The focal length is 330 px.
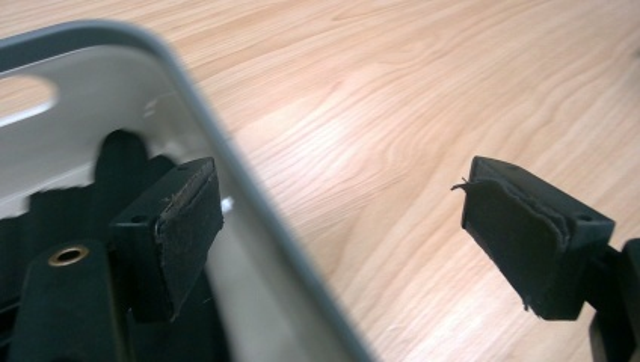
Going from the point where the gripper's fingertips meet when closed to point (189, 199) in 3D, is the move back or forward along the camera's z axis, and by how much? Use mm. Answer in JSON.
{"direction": "back", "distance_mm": 29}

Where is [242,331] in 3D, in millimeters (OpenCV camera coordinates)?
(-44, 84, 183)

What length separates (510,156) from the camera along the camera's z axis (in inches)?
10.39

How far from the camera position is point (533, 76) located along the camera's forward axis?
1.018ft

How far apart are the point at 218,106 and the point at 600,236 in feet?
0.763

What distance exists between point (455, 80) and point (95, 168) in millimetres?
287

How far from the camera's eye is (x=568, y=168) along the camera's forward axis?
267 millimetres

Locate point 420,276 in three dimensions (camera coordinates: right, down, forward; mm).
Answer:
(65, 62, 211)

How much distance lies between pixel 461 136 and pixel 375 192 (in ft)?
0.307

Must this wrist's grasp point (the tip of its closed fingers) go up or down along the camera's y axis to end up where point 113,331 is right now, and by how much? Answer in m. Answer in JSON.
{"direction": "down", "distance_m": 0.021}

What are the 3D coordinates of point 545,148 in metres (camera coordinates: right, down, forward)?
(0.189, -0.027, 0.272)

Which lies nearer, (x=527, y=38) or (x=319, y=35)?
(x=319, y=35)

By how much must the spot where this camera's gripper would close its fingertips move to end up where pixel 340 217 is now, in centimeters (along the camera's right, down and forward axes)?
(0.4, 2.3, 10.9)

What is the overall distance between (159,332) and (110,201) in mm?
82

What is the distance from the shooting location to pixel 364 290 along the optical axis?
0.203m

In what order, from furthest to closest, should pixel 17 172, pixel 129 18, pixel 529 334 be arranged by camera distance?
pixel 129 18 → pixel 529 334 → pixel 17 172

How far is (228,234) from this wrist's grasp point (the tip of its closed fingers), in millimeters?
119

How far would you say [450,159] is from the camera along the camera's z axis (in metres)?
0.254

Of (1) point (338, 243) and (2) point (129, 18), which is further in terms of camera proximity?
(2) point (129, 18)

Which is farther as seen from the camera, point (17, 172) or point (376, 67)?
point (376, 67)

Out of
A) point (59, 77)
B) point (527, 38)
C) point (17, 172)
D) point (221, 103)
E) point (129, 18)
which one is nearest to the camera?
point (59, 77)

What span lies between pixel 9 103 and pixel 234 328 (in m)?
0.214

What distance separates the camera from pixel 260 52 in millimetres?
273

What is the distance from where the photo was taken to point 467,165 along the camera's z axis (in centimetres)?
25.5

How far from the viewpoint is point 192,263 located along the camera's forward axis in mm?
83

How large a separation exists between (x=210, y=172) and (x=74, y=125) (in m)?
0.138

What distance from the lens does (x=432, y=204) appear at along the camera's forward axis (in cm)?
23.5
